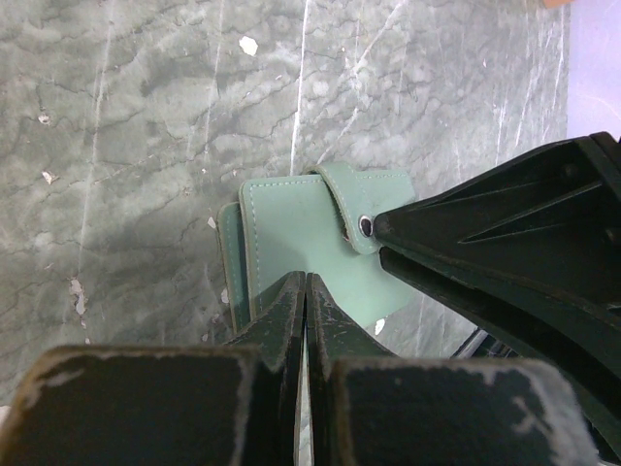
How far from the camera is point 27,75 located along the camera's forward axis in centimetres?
9.8

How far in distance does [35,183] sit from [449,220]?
0.450 ft

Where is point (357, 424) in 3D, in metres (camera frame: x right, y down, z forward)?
(0.004, 0.015, 0.030)

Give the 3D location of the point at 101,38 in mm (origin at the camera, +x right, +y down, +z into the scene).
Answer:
(-60, -57, 109)

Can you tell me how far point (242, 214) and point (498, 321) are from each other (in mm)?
101

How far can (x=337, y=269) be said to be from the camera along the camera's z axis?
16.5 cm

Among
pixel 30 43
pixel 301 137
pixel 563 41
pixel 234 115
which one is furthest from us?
pixel 563 41

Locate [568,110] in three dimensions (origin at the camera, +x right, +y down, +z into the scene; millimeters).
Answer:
(325, -158, 473)

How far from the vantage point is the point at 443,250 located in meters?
0.14

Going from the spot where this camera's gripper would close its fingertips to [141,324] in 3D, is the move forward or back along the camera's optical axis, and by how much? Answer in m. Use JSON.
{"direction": "back", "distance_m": 0.025}

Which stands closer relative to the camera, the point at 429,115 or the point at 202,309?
the point at 202,309

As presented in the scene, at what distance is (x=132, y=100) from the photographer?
11.6cm

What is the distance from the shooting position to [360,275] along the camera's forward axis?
17.6 cm

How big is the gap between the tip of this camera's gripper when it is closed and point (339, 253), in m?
0.02

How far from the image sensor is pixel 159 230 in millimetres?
126

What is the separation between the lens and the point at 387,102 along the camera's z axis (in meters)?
0.21

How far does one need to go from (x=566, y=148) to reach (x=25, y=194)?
17.5cm

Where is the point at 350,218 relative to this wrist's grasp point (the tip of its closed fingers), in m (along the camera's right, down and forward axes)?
(0.016, -0.026, 0.008)

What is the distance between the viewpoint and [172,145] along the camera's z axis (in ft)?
0.41

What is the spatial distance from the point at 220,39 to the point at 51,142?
67mm

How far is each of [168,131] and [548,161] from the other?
13.7 centimetres

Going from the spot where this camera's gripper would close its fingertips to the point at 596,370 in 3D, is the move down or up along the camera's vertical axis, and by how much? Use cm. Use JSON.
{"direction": "down", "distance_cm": 2.5}

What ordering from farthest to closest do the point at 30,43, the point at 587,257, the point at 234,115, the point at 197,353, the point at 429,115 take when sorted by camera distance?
the point at 429,115 → the point at 234,115 → the point at 587,257 → the point at 30,43 → the point at 197,353

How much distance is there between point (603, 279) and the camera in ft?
0.37

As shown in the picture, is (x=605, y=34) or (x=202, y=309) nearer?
(x=202, y=309)

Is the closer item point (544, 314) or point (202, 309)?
point (544, 314)

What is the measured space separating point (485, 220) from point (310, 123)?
0.274 ft
